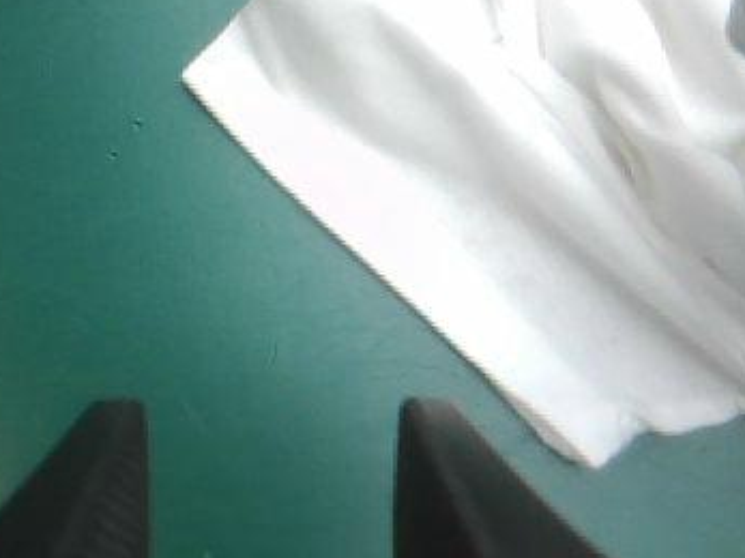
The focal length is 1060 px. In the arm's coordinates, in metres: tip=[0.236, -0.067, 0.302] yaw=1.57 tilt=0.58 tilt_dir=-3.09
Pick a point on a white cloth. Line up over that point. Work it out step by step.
White cloth: pixel (479, 65)
Spot straight below the gripper: (302, 442)
Gap right in the image ~ 0.065 m
Gap up in the image ~ 0.125 m
Image right, in the arm's axes = (cos(yaw), sin(yaw)) = (cos(1.57), sin(1.57)) = (0.001, 1.000)
Image up, in the arm's axes = (-sin(yaw), cos(yaw)) = (-1.000, 0.001)
Move = gap right * image right + gap up * image up = 0.065 * (0.001, 1.000) + 0.125 * (-1.000, 0.001) = (-0.125, 0.065) m
Target = tip + move = (0.236, -0.067) + (-0.125, 0.065) = (0.111, -0.002) m
Length of the move = sqrt((-0.125)**2 + 0.065**2) = 0.141 m
Already lined up (within 0.02 m)? 0.141 >= 0.02, so no
